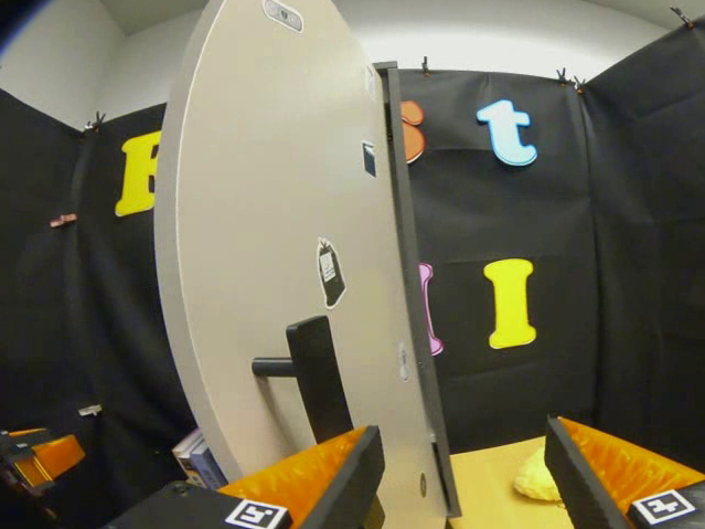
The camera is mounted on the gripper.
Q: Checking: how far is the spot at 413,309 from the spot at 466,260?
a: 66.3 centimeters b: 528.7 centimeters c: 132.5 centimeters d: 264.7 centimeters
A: a: 66.3 centimeters
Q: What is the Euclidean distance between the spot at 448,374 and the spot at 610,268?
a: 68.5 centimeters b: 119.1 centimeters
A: a: 68.5 centimeters
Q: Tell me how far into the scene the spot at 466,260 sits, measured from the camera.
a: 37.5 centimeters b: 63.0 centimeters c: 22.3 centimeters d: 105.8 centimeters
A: d: 105.8 centimeters
